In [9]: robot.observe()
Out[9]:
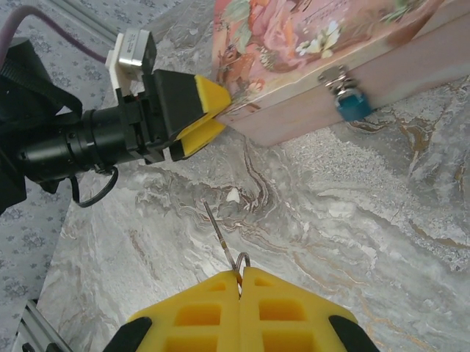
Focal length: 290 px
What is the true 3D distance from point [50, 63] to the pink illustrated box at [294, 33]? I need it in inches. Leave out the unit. 28.2
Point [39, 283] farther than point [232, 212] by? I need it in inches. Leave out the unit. 14.2
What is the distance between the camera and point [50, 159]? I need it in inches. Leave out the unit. 10.0
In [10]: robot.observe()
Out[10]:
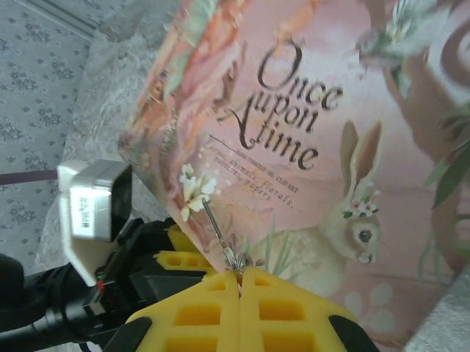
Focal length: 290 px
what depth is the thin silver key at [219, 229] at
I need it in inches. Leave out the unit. 6.1
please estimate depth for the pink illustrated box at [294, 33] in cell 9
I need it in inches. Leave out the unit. 9.5
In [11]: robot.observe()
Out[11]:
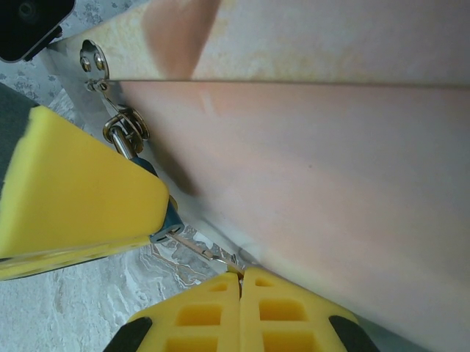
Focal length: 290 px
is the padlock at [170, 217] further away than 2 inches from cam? yes
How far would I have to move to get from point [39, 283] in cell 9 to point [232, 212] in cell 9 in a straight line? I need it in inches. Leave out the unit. 25.3
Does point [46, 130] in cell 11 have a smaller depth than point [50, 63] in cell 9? yes
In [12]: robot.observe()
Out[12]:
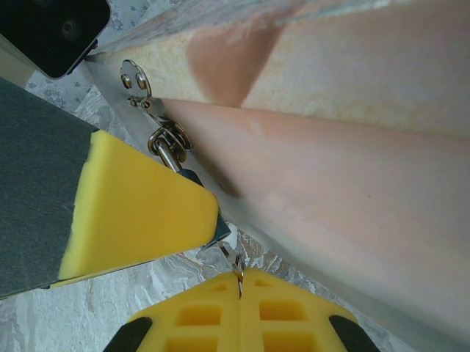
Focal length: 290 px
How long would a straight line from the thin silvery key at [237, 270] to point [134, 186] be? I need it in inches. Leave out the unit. 1.7
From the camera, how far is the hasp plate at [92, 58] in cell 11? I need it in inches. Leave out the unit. 3.5
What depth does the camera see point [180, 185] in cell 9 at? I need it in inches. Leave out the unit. 16.7
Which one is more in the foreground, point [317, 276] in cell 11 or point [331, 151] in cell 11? point [331, 151] in cell 11
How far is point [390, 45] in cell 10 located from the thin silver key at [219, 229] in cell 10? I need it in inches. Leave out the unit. 4.5
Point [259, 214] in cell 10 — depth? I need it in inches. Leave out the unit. 5.5
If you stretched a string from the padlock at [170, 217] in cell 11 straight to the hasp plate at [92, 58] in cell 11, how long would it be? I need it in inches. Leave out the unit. 2.2
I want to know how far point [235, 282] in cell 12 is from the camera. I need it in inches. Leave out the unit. 3.2
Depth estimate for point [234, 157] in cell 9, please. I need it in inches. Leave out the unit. 14.4
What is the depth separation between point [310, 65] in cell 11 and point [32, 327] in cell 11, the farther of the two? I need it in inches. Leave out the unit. 9.2
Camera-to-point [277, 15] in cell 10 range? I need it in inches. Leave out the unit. 6.3
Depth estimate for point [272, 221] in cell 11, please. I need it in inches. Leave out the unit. 2.7
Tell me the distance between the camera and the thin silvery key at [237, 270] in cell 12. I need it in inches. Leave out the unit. 3.6
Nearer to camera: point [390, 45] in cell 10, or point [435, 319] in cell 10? point [390, 45] in cell 10
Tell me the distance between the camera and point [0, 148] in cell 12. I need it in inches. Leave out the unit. 2.5
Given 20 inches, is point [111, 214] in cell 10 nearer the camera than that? yes
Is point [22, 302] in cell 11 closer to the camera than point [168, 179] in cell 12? no
